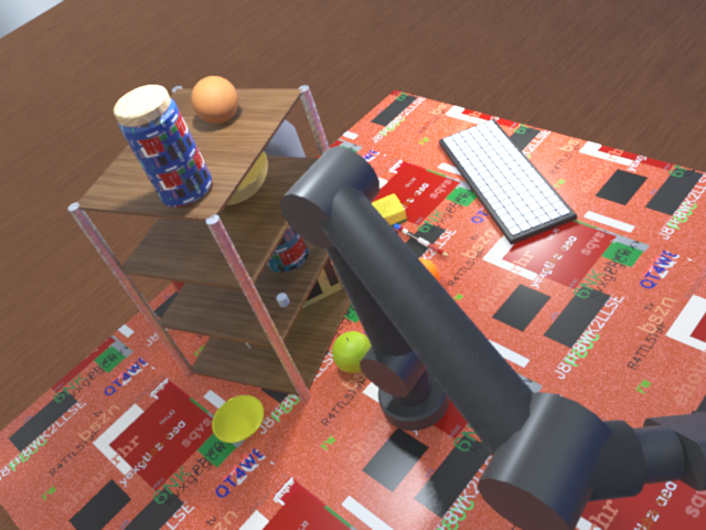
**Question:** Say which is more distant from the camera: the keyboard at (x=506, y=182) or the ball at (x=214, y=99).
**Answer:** The keyboard

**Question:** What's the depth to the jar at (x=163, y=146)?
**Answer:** 0.842 metres

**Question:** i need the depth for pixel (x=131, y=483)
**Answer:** 1.122 metres

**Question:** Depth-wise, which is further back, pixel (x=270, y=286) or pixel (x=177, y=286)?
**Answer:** Pixel (x=177, y=286)

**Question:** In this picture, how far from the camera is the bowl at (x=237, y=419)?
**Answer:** 1.152 metres

